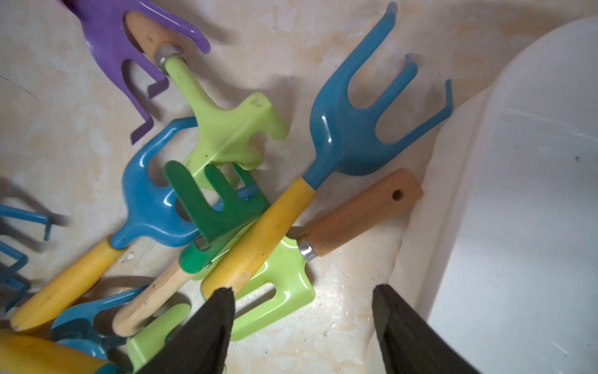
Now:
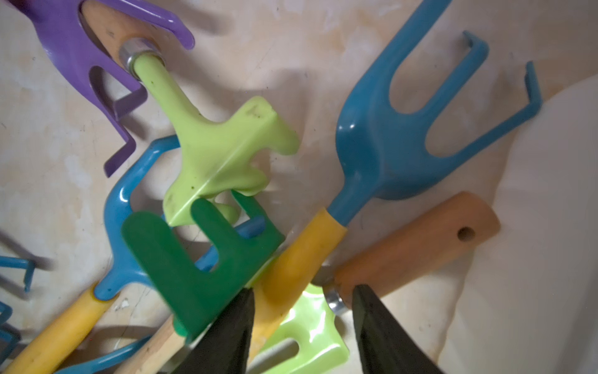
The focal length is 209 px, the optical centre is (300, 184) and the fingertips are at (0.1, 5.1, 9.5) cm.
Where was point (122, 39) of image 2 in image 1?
[158, 44]
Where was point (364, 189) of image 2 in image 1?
[329, 162]
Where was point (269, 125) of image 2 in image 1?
[266, 112]
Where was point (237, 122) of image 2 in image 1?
[243, 109]
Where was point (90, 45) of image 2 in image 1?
[127, 43]
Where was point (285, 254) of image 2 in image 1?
[269, 209]
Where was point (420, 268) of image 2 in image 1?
[368, 220]
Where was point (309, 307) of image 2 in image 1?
[286, 257]
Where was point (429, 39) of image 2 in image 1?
[383, 58]
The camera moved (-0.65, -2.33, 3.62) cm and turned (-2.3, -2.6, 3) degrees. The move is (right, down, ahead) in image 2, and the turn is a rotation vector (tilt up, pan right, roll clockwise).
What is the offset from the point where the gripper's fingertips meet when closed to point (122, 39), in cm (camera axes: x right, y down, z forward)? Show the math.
Match in image 1: (158, 44)
Lens distortion: small
Without the rotation = (158, 44) rotated by (2.3, 2.6, -3) degrees = (161, 43)
Disparity in x = 161 - 122 = 39 px
Pixels from centre = 161 - 300 = -139 px
Depth = (focal length · move right - pixels from centre · move ahead) / disparity = (209 · (-0.65) - (-139) · 3.62) / 39 = (-135.85 - (-503.18)) / 39 = 367.33 / 39 = 9.4 cm
Right of the camera ≈ -8.1 cm
Down from the camera ≈ -6.1 cm
Offset = (right, down, depth) - fingertips = (-8.1, -6.1, 9.4) - (0.1, 5.1, 9.5) = (-8.2, -11.2, -0.1) cm
Is that point where the fingertips would close? no
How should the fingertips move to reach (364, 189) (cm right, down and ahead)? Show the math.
Match in image 1: (329, 162)
Lens distortion: small
Without the rotation = (329, 162) rotated by (2.3, 2.6, -3) degrees = (337, 152)
Disparity in y = 152 - 189 = -37 px
Pixels from centre = 152 - 184 = -32 px
Depth = (focal length · move down - pixels from centre · move ahead) / disparity = (209 · (-2.33) - (-32) · 3.62) / (-37) = (-486.97 - (-115.84)) / (-37) = -371.13 / (-37) = 10.0 cm
Right of the camera = (x - centre x) · depth / focal length = (364 - 300) · 10.0 / 209 = 3.1 cm
Down from the camera = (y - centre y) · depth / focal length = (189 - 184) · 10.0 / 209 = 0.2 cm
Offset = (right, down, depth) - fingertips = (3.1, 0.2, 10.0) - (0.1, 5.1, 9.5) = (3.0, -4.9, 0.5) cm
Is that point where the fingertips would close? no
